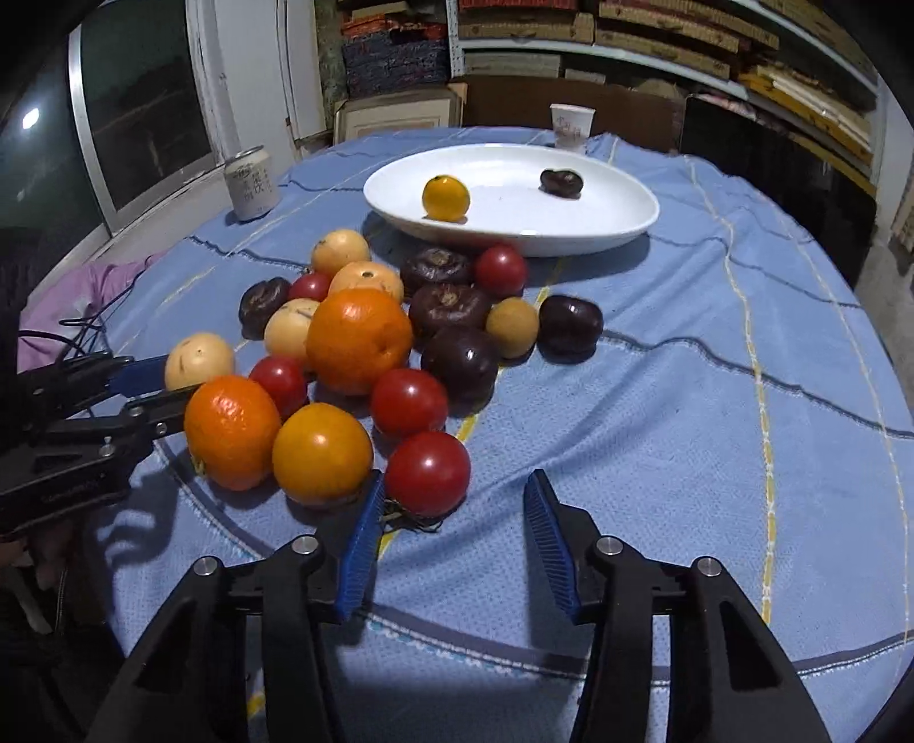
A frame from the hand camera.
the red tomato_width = 0.028 m
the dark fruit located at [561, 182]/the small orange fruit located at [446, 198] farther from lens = The dark fruit
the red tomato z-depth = 0.108 m
